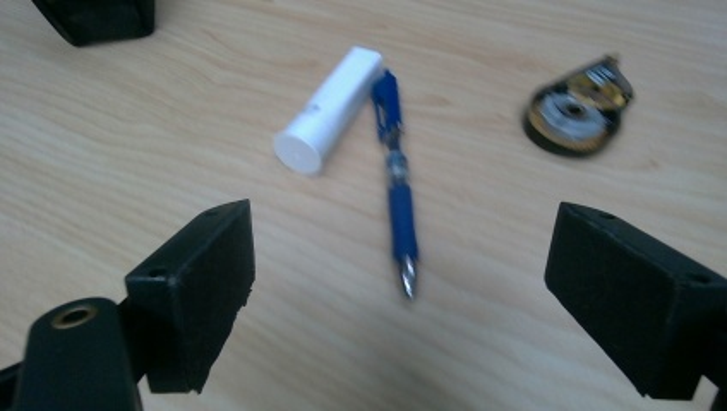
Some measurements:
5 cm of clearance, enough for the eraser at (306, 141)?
yes
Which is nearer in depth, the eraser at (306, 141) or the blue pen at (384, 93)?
the eraser
